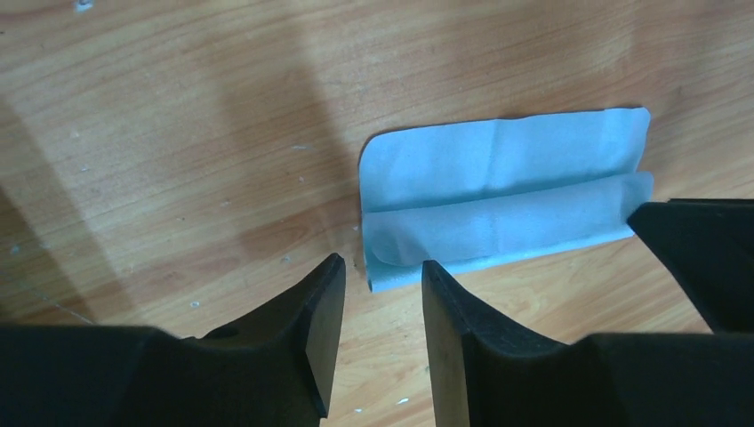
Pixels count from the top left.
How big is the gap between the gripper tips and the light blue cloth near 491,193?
Approximately 58mm
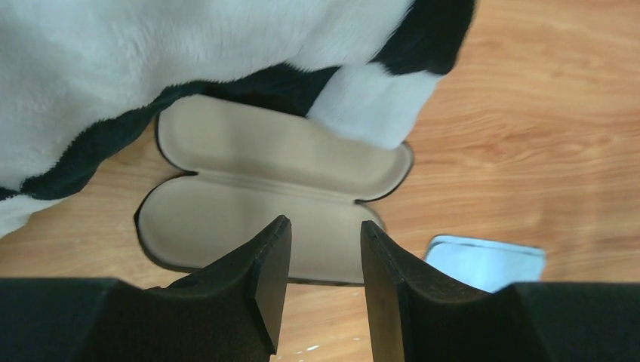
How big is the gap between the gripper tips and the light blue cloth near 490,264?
Approximately 225mm
